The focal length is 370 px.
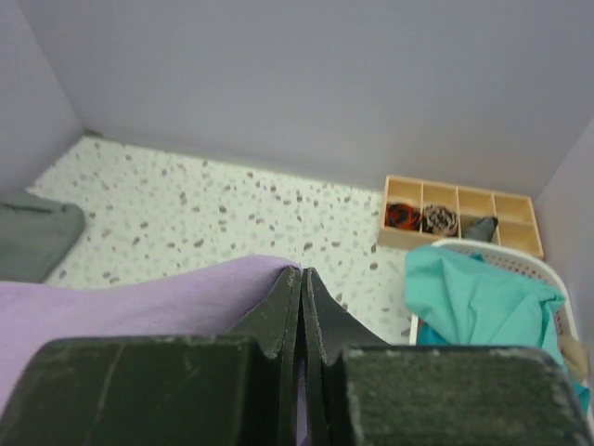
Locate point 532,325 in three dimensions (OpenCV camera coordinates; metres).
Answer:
(0.297, 0.126, 0.470)

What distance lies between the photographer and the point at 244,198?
85.2 centimetres

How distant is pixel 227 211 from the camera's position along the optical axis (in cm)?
82.5

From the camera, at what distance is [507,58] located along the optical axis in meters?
0.611

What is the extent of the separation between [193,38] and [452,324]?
71.8 cm

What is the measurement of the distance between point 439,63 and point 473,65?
2.28 inches

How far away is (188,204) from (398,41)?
21.63 inches

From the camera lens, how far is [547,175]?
74.1 cm

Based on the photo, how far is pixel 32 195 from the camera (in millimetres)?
832

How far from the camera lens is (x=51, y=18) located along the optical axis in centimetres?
79.8

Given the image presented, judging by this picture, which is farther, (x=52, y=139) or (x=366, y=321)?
(x=52, y=139)

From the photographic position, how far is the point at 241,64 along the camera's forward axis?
2.470ft

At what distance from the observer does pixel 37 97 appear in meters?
0.893

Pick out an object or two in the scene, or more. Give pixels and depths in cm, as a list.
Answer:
- small wooden compartment tray (464, 191): 79.5 cm
- grey cloth shirt (32, 240): 74.3 cm
- white plastic basket (534, 266): 63.5 cm

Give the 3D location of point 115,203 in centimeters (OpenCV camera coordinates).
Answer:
(-43.8, -5.7, 84.1)

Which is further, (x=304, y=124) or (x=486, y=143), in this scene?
(x=304, y=124)

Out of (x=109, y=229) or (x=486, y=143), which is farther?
(x=109, y=229)

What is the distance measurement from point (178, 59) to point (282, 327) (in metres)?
0.845
